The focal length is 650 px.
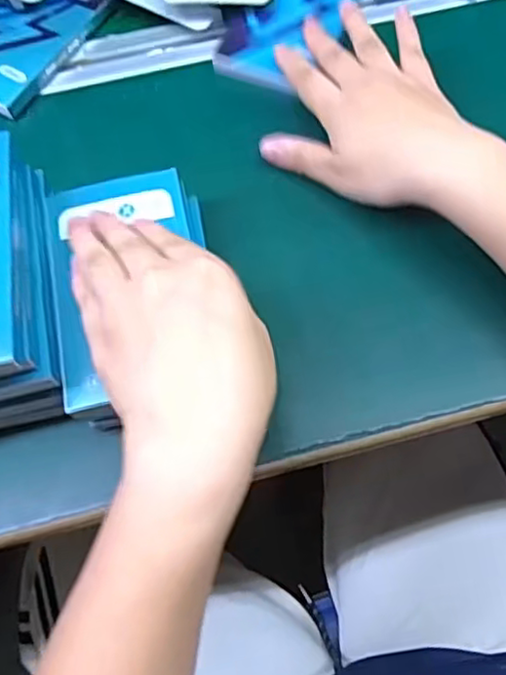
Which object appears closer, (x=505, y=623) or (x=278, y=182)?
(x=278, y=182)

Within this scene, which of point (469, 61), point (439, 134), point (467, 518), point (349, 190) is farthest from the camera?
point (467, 518)

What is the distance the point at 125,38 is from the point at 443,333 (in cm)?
31.8

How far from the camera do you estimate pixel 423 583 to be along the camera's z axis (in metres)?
0.520

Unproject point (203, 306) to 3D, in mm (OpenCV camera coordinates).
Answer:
(-21, -13, 292)

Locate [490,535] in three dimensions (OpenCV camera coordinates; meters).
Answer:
(0.199, 0.165, 0.525)

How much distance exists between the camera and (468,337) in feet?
1.171

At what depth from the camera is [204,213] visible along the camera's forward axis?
41.4cm

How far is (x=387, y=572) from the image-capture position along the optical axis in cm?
53.9

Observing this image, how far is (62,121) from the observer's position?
0.463 m

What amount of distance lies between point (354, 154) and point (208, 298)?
14.3 centimetres

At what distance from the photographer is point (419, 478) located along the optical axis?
0.571 m

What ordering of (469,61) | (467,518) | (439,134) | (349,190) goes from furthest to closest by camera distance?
(467,518) > (469,61) > (349,190) > (439,134)

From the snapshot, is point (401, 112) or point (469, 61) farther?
point (469, 61)

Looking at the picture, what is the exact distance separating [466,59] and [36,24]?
30.2cm

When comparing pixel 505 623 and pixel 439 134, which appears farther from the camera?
pixel 505 623

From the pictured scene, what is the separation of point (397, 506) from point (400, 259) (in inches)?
11.28

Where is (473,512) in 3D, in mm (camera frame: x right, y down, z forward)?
(193, 153, 550)

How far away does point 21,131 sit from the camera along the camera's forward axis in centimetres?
46.0

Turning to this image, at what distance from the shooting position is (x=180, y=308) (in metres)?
0.291

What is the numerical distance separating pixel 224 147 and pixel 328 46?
93 millimetres

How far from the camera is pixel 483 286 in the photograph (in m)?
0.359

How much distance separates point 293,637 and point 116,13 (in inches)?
20.44
